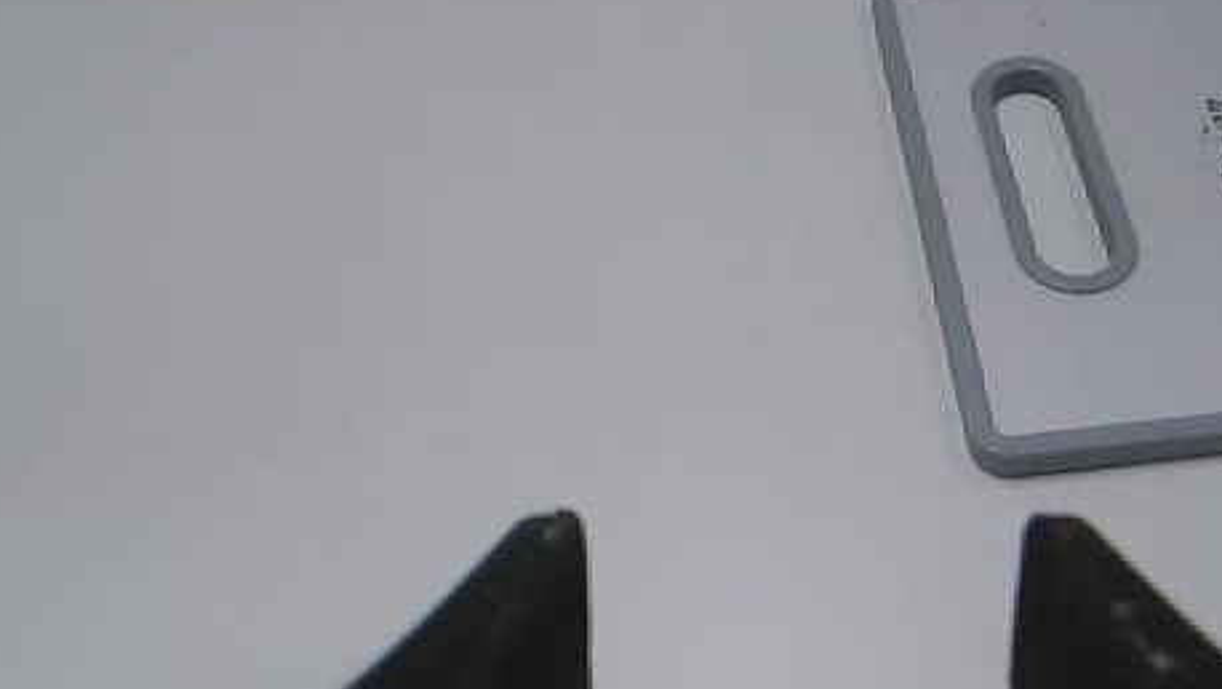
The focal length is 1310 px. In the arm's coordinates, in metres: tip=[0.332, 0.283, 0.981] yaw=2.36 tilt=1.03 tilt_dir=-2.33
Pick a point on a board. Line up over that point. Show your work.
Board: at (983, 388)
Spot straight below the gripper: below the picture
Error right in the picture ≈ 0.052 m
Error up in the picture ≈ 0.167 m
Picture right, in the arm's axes = (cos(yaw), sin(yaw)) = (cos(2.36), sin(2.36)) = (-0.710, 0.704)
Picture up, in the arm's axes = (-sin(yaw), cos(yaw)) = (-0.704, -0.710)
Move = error right * picture right + error up * picture up = 0.052 * (-0.710, 0.704) + 0.167 * (-0.704, -0.710) = (-0.154, -0.082) m
Target = tip + move = (0.332, 0.283) + (-0.154, -0.082) = (0.178, 0.201) m
Length of the move = sqrt((-0.154)^2 + (-0.082)^2) = 0.174 m
Lined up before the move (within 0.02 m)? 0.174 >= 0.02, so no
